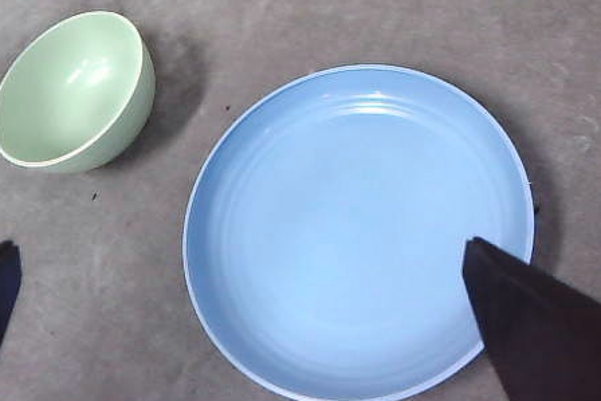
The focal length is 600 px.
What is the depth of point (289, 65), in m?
0.439
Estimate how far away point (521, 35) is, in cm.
37.5
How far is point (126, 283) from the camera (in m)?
0.402
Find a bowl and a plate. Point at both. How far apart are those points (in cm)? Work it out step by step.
Bowl: at (71, 93), depth ≈ 50.5 cm
Plate: at (358, 228), depth ≈ 35.2 cm
Gap in the image plane ≈ 22.6 cm
Depth gap = 50.5 - 35.2 = 15.3 cm
Straight-line distance = sqrt(gap in the image plane^2 + depth gap^2) = sqrt(22.6^2 + 15.3^2) = 27.3 cm
